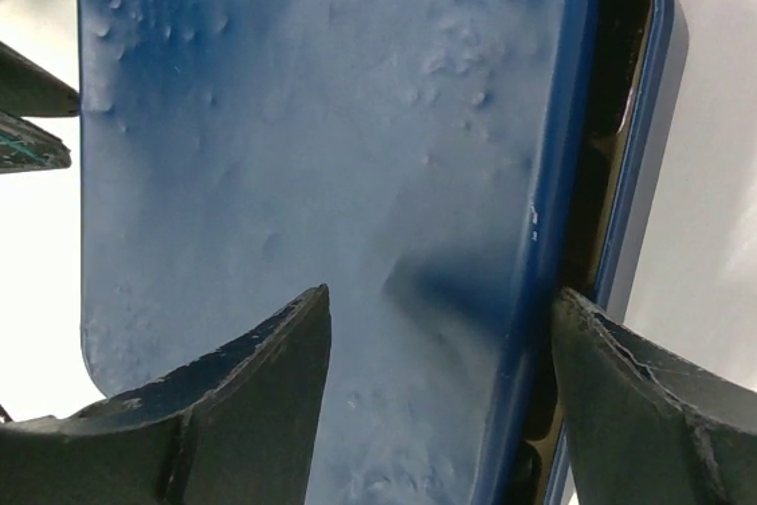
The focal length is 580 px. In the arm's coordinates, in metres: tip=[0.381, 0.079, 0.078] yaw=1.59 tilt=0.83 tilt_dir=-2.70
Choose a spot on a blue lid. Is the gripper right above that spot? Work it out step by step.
Blue lid: at (336, 55)
Where the gripper would land: (440, 297)
Error right in the image: about -0.032 m
Error up in the image: about 0.064 m
Image right, in the arm's axes = (cos(yaw), sin(yaw)) = (cos(1.59), sin(1.59)) = (-0.019, 1.000)
Image up, in the arm's axes = (-sin(yaw), cos(yaw)) = (-1.000, -0.019)
Move = error right * image right + error up * image up = -0.032 * (-0.019, 1.000) + 0.064 * (-1.000, -0.019) = (-0.063, -0.033) m
Goal = tip + move = (0.381, 0.079) + (-0.063, -0.033) = (0.318, 0.046) m
Length of the move = sqrt((-0.063)^2 + (-0.033)^2) = 0.071 m
Lined up (within 0.02 m)? 0.071 >= 0.02, so no
